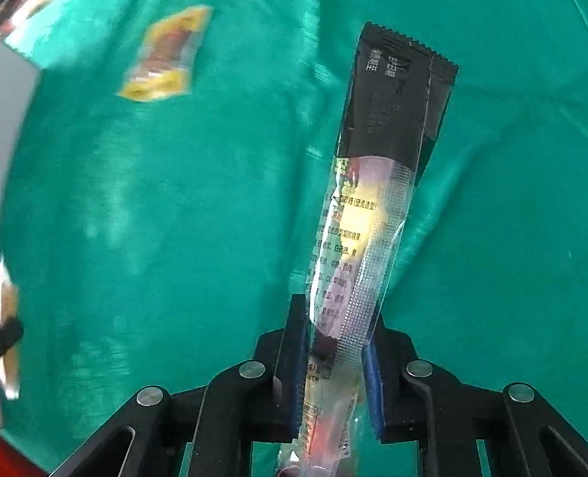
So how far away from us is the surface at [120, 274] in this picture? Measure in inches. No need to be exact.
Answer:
9 in
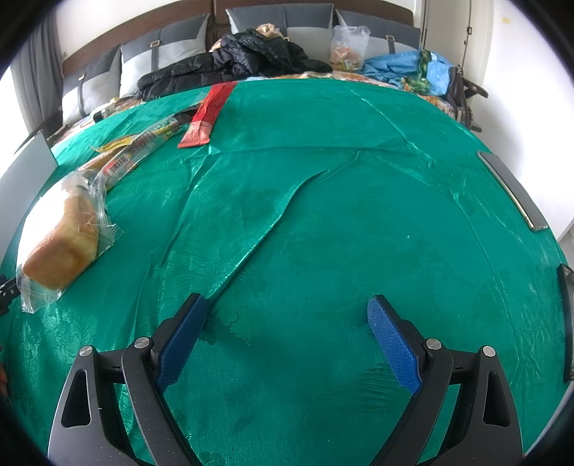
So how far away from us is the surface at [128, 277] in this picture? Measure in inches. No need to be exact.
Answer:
5 in
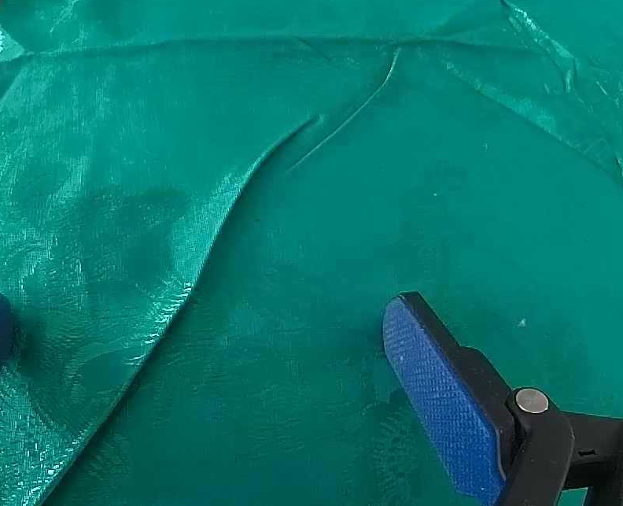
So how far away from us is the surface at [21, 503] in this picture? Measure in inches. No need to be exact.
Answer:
3 in
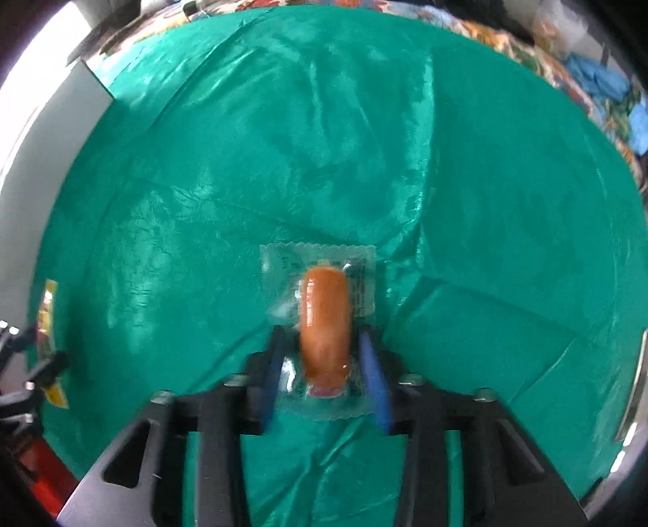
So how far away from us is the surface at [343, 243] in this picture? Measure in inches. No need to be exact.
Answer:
5 in
